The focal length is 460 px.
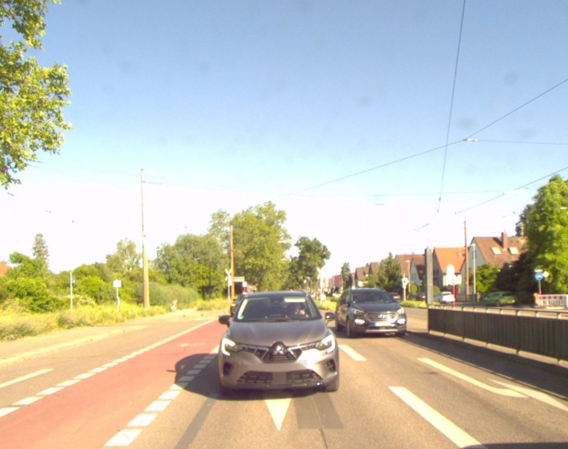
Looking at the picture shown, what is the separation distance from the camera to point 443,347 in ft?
41.7

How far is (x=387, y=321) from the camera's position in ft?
49.6

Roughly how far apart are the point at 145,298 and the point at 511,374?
1108 inches

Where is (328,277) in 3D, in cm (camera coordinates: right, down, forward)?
(489, 613, 5052)

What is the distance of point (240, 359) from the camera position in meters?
6.04

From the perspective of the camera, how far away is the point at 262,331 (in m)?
7.00

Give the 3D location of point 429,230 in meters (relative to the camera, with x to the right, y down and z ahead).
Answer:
(8.81, 0.52, 28.27)

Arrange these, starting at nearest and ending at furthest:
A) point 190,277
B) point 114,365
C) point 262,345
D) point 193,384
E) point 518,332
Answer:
point 262,345
point 193,384
point 518,332
point 114,365
point 190,277

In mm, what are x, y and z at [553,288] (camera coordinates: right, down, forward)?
(23948, 5842, 40897)

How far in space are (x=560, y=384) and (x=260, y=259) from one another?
7088 cm

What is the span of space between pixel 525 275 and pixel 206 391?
46.0 m

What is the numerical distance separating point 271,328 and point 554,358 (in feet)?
17.8

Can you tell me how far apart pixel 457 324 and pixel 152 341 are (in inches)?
409

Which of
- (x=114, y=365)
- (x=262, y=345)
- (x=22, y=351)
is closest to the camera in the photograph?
(x=262, y=345)

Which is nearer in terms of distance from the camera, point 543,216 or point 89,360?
point 89,360

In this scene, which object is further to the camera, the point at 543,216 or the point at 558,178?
the point at 558,178

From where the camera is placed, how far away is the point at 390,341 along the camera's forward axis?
47.4 feet

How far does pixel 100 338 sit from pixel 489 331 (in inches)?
523

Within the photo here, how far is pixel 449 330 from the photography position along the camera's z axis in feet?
43.7

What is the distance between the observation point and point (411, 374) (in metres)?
8.75

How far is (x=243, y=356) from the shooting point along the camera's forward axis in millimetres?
6179

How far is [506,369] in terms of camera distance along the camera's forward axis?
897cm

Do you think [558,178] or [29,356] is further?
[558,178]
